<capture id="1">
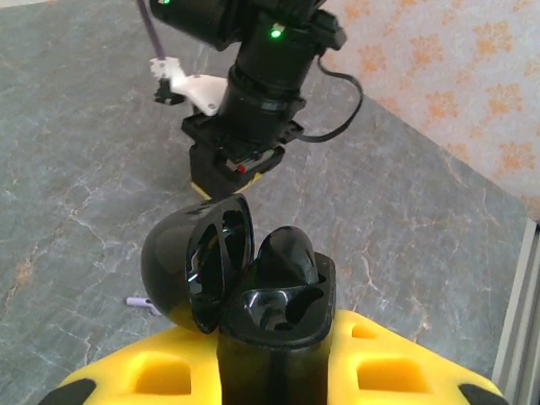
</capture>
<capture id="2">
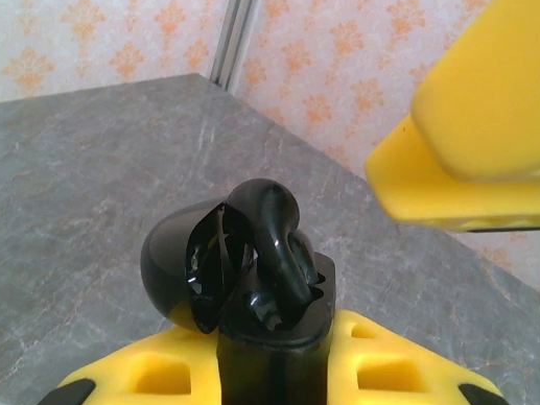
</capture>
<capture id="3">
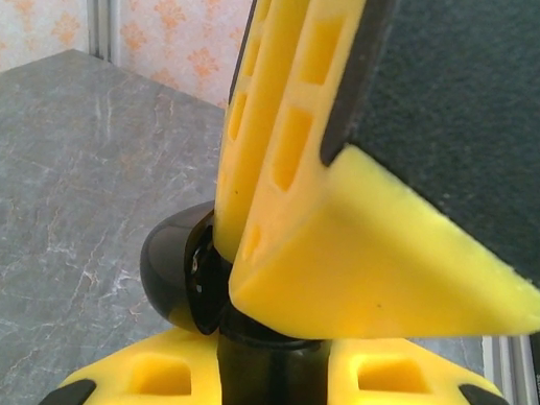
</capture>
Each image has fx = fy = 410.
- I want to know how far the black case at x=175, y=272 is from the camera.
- 0.068 metres
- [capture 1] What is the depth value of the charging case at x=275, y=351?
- 0.066 metres
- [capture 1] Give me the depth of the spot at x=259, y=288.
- 0.083 metres
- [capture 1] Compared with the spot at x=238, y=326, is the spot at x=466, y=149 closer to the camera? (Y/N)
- N
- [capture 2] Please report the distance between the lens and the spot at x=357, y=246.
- 0.483 metres
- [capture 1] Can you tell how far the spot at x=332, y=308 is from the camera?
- 0.079 metres
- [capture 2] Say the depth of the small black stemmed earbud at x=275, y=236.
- 0.078 metres
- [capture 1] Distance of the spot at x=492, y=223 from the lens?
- 0.562 metres
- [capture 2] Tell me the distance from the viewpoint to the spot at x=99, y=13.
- 0.519 metres
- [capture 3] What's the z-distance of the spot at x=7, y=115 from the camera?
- 0.512 metres
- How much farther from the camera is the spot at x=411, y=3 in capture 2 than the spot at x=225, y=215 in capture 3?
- 0.475 metres
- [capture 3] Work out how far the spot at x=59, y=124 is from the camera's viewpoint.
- 0.521 metres
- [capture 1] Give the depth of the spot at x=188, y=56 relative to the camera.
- 0.578 metres
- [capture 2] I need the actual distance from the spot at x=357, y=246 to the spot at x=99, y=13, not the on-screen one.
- 0.441 metres
